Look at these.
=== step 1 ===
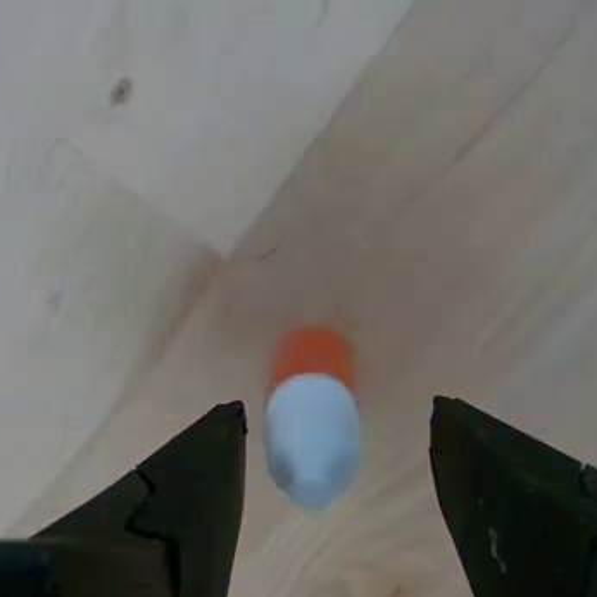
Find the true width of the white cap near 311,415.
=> 1.8 centimetres.
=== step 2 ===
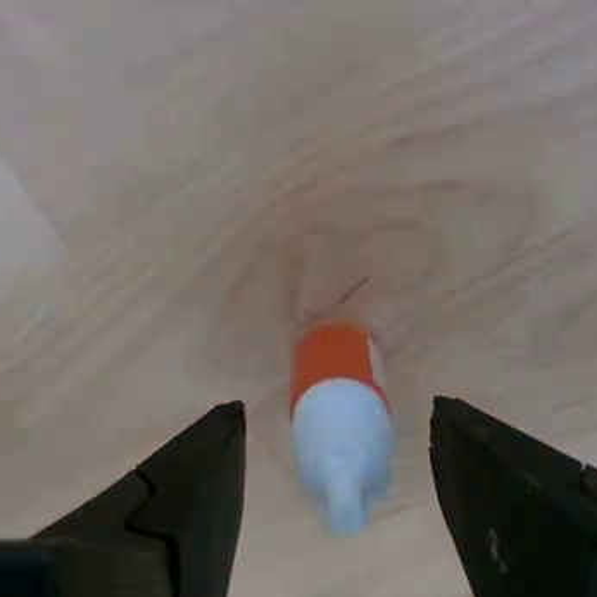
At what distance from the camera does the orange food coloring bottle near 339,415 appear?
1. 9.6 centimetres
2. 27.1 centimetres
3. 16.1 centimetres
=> 1. 9.6 centimetres
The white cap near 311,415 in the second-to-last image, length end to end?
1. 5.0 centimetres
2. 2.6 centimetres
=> 2. 2.6 centimetres
